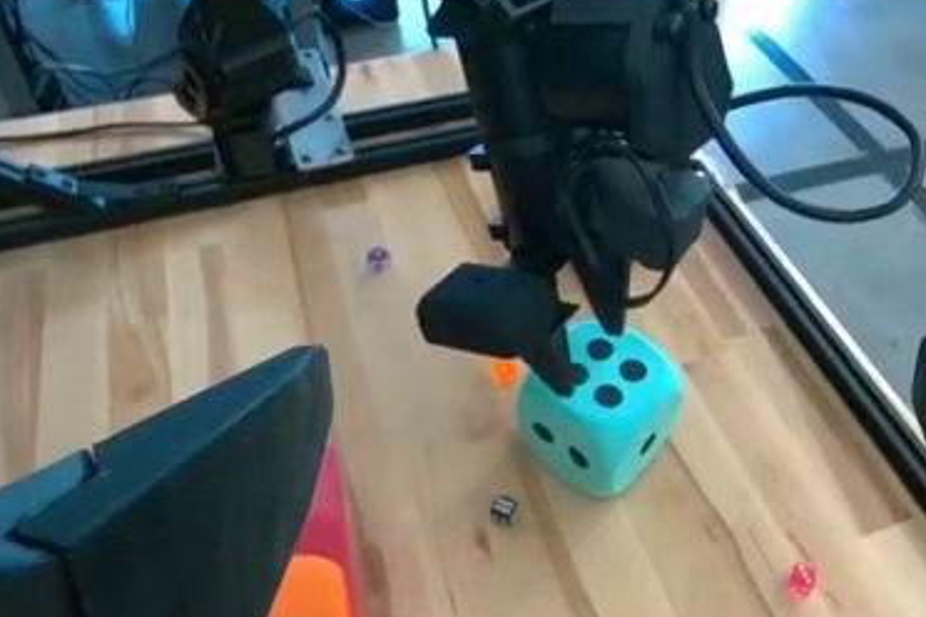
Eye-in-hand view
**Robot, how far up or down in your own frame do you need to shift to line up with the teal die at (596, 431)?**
212 mm down

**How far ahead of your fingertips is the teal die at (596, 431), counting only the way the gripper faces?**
around 314 mm

